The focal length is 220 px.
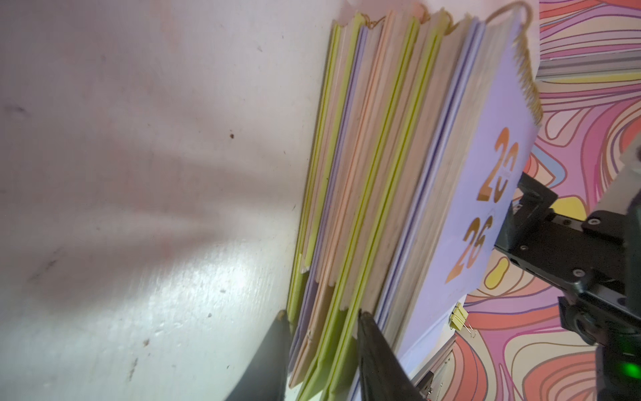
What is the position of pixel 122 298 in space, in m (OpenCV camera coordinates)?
(-0.078, 0.037, 0.087)

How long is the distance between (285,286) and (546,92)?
0.824 m

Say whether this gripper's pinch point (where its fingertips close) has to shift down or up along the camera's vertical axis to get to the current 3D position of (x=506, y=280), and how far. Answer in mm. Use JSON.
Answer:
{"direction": "down", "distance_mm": 158}

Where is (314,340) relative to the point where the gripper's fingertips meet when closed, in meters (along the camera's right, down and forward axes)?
(-0.004, 0.028, 0.037)

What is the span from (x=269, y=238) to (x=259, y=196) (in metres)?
0.025

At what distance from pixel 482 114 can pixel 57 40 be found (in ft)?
0.434

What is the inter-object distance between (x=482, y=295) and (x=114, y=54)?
828 millimetres

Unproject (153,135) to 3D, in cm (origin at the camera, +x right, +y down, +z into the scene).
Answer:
(-6.1, -2.1, 8.2)

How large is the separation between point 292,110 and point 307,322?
118mm

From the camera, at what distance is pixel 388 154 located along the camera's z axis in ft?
0.332

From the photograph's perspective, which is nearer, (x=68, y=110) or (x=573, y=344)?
(x=68, y=110)

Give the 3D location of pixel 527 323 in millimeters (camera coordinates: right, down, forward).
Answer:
(523, 299, 565)

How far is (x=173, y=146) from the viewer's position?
3.41 inches

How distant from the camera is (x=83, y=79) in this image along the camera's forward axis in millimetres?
68

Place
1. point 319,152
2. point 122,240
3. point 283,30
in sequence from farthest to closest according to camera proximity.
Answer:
point 319,152, point 283,30, point 122,240

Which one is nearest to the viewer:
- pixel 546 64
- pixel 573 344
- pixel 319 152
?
pixel 319 152

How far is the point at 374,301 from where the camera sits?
3.98 inches

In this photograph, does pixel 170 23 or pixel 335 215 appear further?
pixel 335 215

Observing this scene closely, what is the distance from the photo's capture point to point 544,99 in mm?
591

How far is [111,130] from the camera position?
0.243ft

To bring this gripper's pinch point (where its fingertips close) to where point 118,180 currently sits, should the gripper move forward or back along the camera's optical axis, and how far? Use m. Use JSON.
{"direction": "back", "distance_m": 0.017}

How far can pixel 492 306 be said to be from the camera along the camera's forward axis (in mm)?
617

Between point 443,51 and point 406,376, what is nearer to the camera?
point 406,376

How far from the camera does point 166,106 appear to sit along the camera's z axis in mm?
82

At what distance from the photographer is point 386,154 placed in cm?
10.2

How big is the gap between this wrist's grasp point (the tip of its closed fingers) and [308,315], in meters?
0.048

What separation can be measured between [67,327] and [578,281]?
318mm
